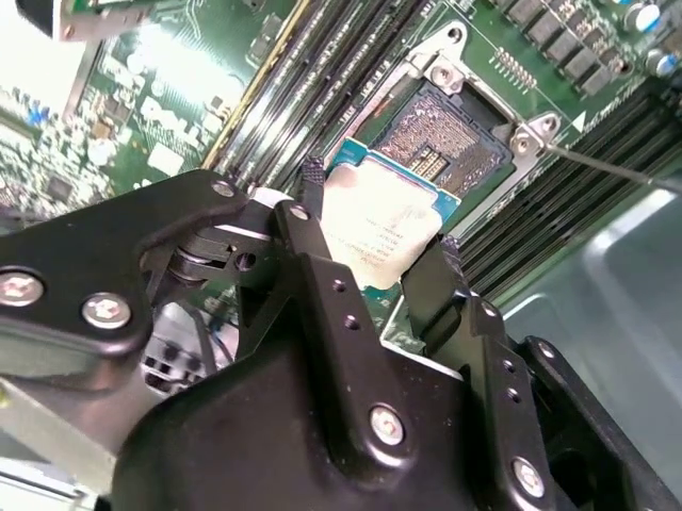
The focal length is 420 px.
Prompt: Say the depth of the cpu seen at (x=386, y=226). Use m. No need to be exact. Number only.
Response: 0.15

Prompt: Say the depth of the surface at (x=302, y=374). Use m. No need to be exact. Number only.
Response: 0.07

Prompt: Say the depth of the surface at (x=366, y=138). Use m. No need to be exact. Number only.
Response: 0.18

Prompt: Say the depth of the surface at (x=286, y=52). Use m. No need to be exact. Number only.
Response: 0.16

